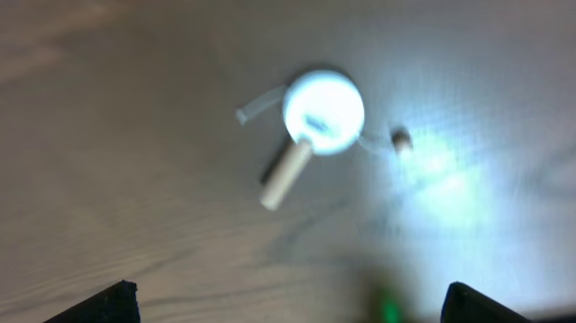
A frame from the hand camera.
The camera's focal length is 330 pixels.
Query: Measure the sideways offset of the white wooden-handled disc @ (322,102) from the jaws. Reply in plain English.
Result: The lateral shift required before the jaws line up with the white wooden-handled disc @ (322,102) is 2.3 cm right.
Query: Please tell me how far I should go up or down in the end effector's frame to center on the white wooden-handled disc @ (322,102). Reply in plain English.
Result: The up/down move of the end effector in its own frame that lines it up with the white wooden-handled disc @ (322,102) is 2.8 cm up.
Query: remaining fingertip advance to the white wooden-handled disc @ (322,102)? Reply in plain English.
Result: The approach depth from the fingertips to the white wooden-handled disc @ (322,102) is about 13.4 cm.
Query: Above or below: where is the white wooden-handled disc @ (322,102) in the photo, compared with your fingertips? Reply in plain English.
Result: The white wooden-handled disc @ (322,102) appears above the fingertips in the photo.
